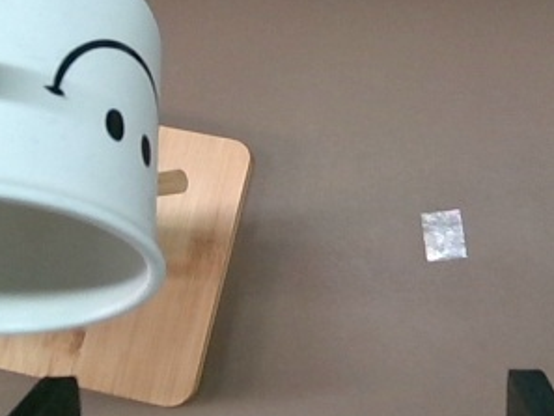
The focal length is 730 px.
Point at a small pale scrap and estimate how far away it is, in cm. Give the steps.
Location: (443, 230)
Opposite edges: (440, 211), (447, 261)
Size in the image = sqrt((447 - 440)**2 + (261 - 211)**2) = 50 px
True size ~ 3.0 cm
Depth = focal length * true size / size in the image = 730 * 3.0 / 50 = 43.8 cm
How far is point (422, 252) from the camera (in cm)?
43.6
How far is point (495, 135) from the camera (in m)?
0.46
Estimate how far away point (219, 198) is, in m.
0.44
